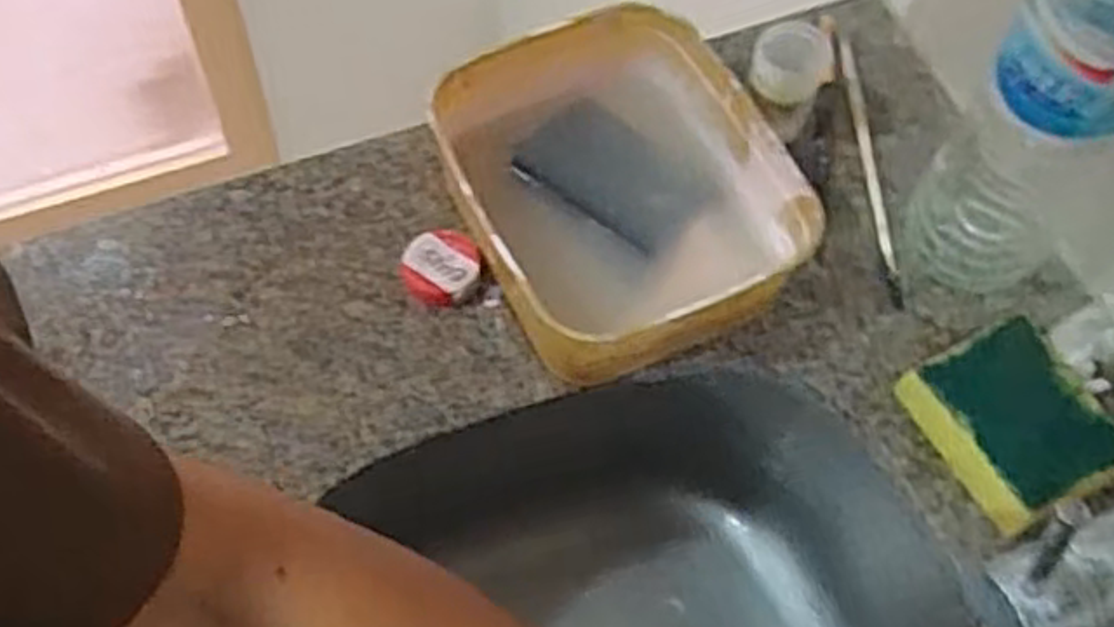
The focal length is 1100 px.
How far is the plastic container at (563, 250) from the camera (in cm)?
60.8
